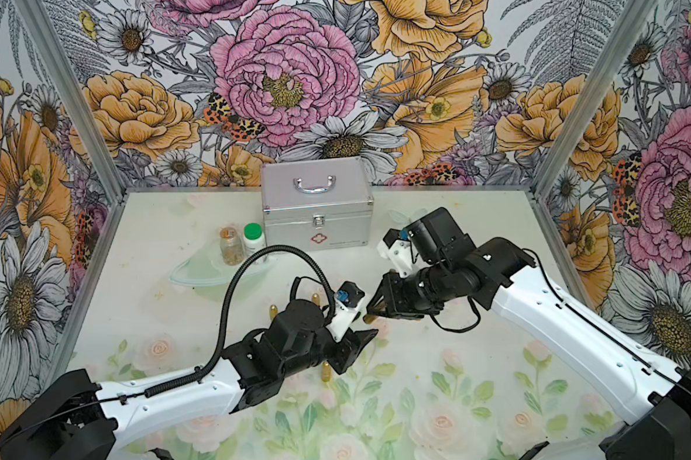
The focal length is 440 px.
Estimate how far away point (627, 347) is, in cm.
45.6
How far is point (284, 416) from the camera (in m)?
0.851
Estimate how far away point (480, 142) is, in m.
1.166
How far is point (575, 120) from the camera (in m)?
1.088
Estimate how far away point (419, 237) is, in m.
0.631
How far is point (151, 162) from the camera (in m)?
1.216
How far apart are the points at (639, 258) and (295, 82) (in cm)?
82.2
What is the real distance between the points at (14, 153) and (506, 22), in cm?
101.5
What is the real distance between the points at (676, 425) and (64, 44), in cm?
117.1
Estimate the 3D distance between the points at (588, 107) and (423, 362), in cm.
71.8
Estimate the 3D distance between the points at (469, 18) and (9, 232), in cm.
100.0
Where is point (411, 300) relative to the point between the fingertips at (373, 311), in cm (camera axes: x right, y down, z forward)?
4.3, -3.5, -9.7
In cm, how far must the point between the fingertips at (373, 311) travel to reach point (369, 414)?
22.9
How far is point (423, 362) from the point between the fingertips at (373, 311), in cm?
23.4
